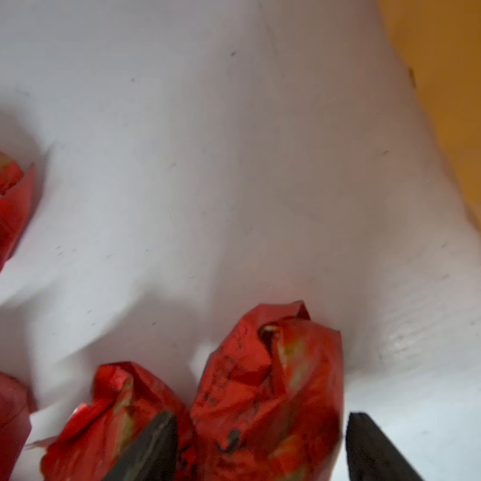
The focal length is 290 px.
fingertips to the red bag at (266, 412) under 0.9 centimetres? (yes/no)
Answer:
No
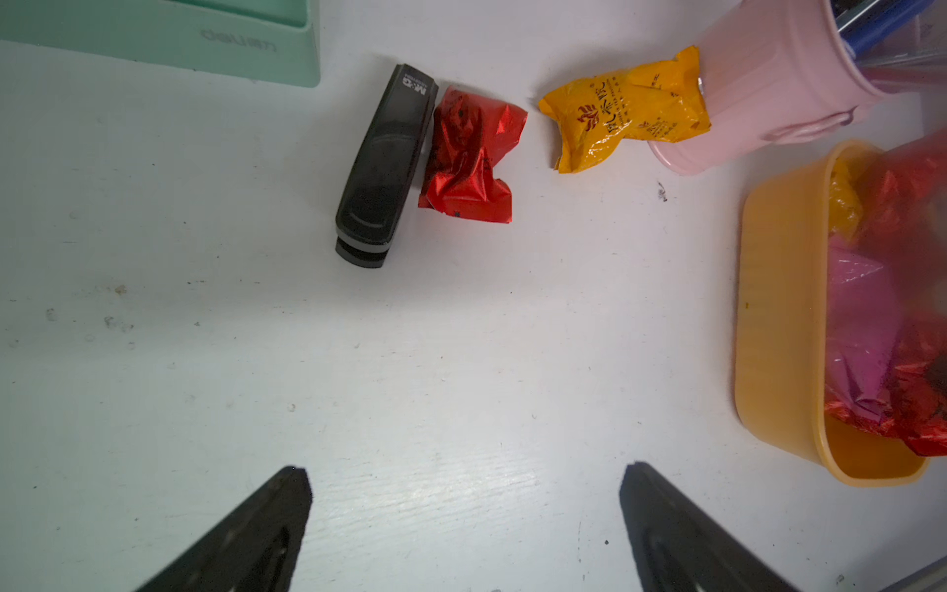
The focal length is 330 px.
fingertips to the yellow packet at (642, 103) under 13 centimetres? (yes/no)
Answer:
No
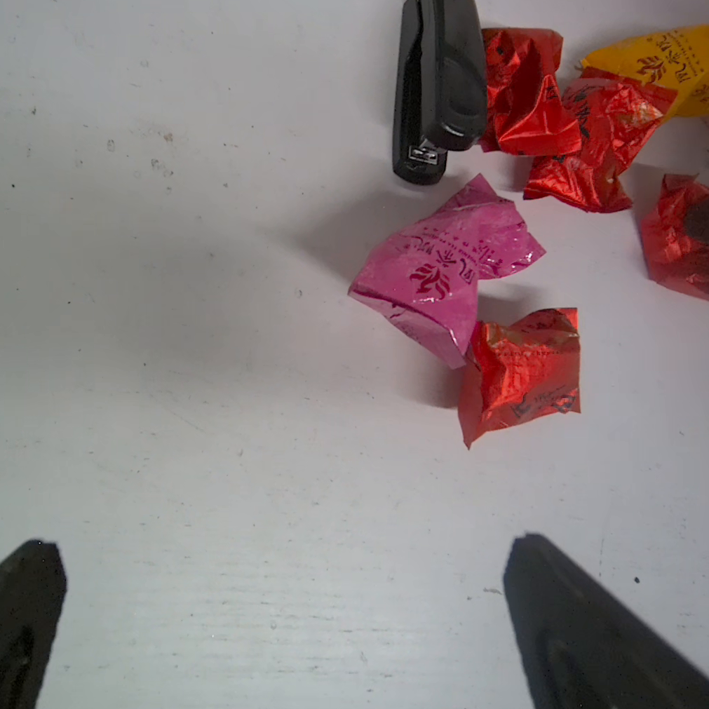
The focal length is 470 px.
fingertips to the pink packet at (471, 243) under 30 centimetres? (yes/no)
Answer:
Yes
